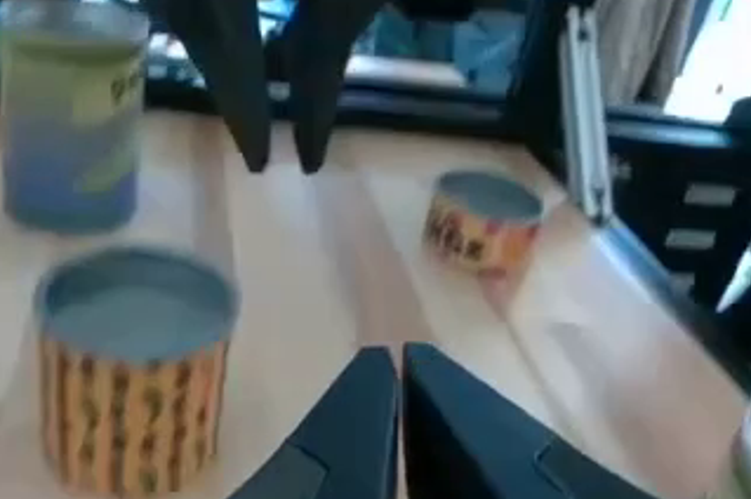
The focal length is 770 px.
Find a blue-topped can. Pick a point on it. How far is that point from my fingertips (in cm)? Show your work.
Where the fingertips would meet: at (395, 379), depth ≈ 11.0 cm
Blue-topped can: at (74, 41), depth ≈ 32.5 cm
Forward = object depth - fingertip depth = 32.5 - 11.0 = 21.5 cm
Right of the fingertips ≈ -11.7 cm
Down from the fingertips ≈ -10.6 cm
Distance = √(forward² + right² + down²) = √(21.5² + (-11.7)² + (-10.6)²) = 26.7 cm
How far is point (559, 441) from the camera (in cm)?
7.5
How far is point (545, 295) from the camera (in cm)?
39.6
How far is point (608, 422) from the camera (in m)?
0.32
